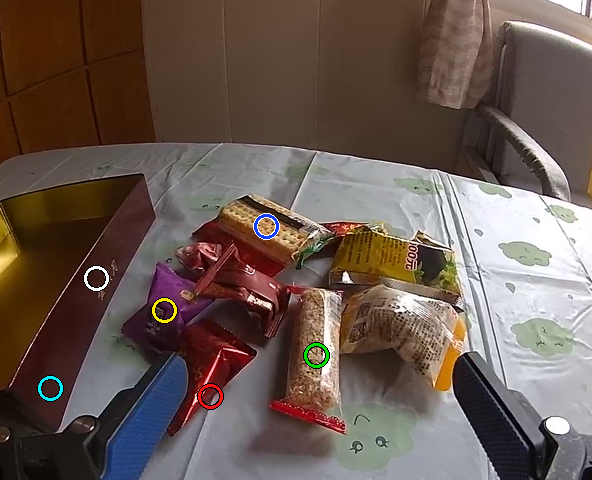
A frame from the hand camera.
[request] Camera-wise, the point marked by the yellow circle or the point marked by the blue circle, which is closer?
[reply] the point marked by the yellow circle
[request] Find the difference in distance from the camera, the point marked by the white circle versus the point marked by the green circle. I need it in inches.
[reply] 1.8 inches
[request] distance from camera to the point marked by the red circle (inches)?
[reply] 7.2 inches
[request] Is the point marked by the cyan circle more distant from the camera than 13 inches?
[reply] no
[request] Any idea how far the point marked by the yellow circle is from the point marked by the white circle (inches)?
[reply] 2.8 inches
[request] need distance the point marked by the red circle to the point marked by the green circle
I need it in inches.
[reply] 2.7 inches
